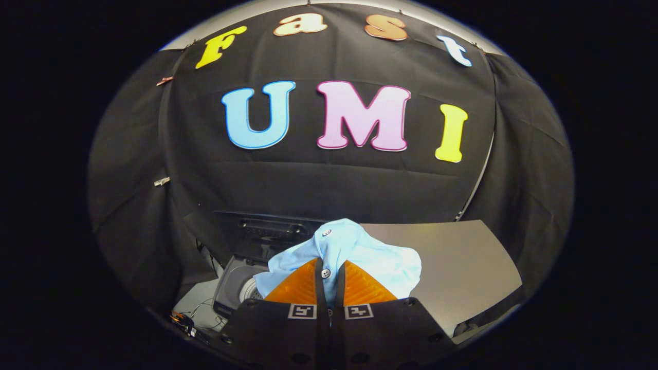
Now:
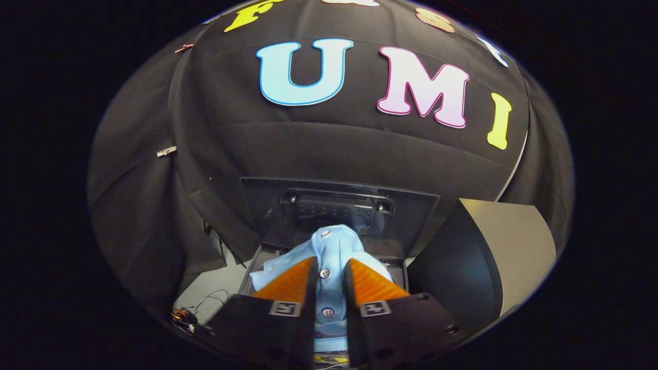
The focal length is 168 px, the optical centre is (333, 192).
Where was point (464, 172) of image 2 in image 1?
[412, 190]
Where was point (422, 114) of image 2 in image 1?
[359, 144]
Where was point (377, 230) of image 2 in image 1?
hidden
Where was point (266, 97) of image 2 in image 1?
[233, 142]
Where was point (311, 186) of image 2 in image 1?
[252, 218]
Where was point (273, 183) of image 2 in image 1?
[231, 215]
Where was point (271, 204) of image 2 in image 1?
[233, 228]
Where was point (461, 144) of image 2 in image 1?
[404, 165]
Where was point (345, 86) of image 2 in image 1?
[291, 128]
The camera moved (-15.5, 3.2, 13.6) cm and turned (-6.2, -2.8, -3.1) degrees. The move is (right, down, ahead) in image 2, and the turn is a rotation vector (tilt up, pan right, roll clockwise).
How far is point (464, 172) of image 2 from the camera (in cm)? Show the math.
In image 1: (412, 190)
Lens distortion: too large to triangulate
Depth ≈ 54.7 cm
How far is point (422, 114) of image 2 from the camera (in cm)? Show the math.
In image 1: (359, 144)
Lens distortion: too large to triangulate
Depth ≈ 44.7 cm
